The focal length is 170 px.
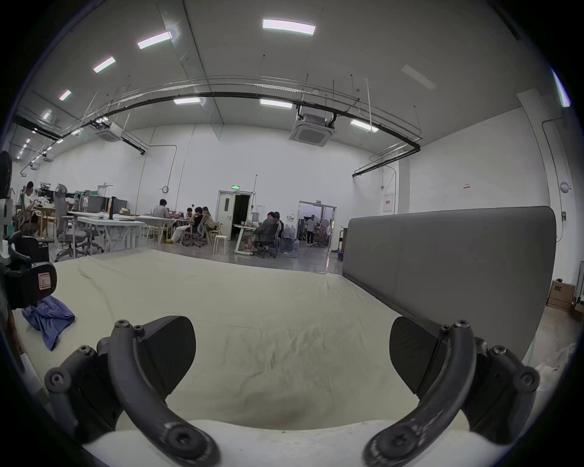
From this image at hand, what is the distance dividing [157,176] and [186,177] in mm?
1635

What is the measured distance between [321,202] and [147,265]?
7.236m

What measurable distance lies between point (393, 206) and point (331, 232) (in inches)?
125.42

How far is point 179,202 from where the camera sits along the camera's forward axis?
21.232 feet

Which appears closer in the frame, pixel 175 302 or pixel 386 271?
pixel 175 302

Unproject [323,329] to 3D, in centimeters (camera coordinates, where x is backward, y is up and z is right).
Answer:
(-57.0, -35.2, 11.5)

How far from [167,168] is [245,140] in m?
3.868

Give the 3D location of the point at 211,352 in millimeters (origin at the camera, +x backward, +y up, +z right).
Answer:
(-357, -317, -215)

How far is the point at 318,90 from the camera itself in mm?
4084

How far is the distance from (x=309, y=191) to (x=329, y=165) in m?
1.659

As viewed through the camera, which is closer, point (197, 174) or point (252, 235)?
point (252, 235)

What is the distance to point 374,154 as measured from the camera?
7.384 m

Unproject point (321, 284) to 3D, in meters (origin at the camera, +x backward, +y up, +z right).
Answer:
(-1.141, -0.350, 0.199)

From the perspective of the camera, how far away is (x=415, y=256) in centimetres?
67.1

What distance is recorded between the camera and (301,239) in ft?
25.255

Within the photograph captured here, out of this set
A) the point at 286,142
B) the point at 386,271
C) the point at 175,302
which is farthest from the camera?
the point at 286,142

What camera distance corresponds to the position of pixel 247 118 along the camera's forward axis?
624.5 centimetres

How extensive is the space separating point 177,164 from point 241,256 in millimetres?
5778

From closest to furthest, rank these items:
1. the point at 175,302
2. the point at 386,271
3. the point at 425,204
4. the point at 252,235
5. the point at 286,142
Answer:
the point at 175,302 → the point at 386,271 → the point at 252,235 → the point at 425,204 → the point at 286,142

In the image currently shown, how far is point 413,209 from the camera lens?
6.572 m

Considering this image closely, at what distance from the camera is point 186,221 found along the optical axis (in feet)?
13.927

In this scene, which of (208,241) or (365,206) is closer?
(208,241)

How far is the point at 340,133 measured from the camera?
6639mm
